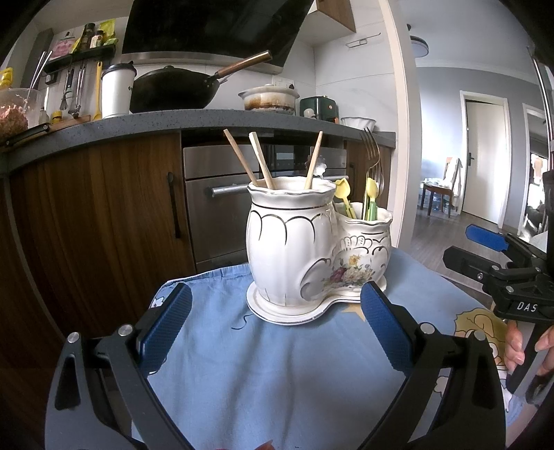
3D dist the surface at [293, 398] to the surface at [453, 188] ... 317.7 centimetres
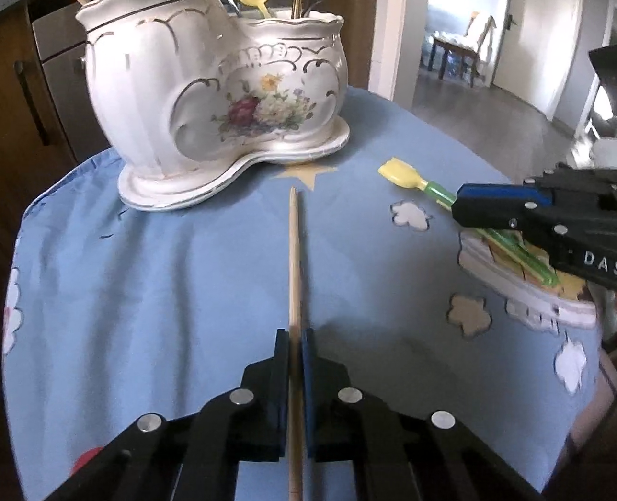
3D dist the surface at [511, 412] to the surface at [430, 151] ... 23.2 centimetres
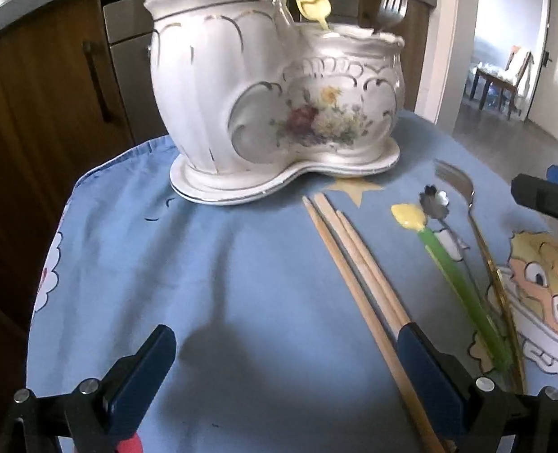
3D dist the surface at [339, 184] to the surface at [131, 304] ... 17.2 centimetres
